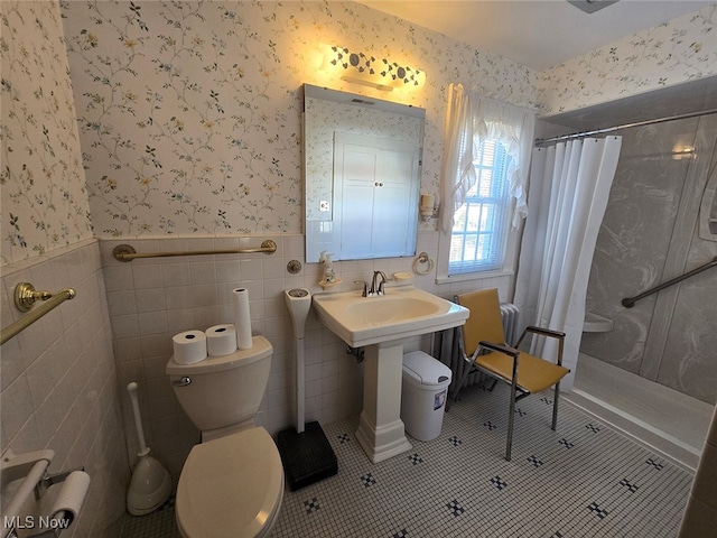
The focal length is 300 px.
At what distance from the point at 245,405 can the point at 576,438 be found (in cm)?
196

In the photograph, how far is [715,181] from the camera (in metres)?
2.08

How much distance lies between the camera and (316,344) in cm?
174

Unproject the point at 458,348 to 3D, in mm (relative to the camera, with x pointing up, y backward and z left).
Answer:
(-558, -2088, -709)

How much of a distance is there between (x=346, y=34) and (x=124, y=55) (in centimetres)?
99

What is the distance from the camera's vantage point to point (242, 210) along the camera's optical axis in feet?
4.74

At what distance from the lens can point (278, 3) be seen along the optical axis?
1343 millimetres

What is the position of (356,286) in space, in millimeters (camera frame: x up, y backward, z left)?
(-105, -1789, 10)

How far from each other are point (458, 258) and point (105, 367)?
2079 mm

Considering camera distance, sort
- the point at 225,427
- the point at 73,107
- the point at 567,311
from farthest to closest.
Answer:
the point at 567,311
the point at 225,427
the point at 73,107

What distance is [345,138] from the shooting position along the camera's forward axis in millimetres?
1588

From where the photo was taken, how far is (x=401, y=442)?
5.59ft

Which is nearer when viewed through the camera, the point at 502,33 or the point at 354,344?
the point at 354,344

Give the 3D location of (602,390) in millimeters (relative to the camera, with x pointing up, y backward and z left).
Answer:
(-936, -2273, -1876)

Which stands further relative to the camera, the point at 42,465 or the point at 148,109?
the point at 148,109

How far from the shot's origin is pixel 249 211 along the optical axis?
146 centimetres

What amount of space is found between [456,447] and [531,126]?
7.11ft

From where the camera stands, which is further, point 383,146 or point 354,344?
point 383,146

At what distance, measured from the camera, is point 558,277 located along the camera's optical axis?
7.30 ft

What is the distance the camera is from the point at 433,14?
1.57 metres

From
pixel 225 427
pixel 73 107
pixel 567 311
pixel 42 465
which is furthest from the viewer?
pixel 567 311

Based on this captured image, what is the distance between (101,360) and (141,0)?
1410mm

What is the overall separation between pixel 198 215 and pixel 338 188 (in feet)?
2.32
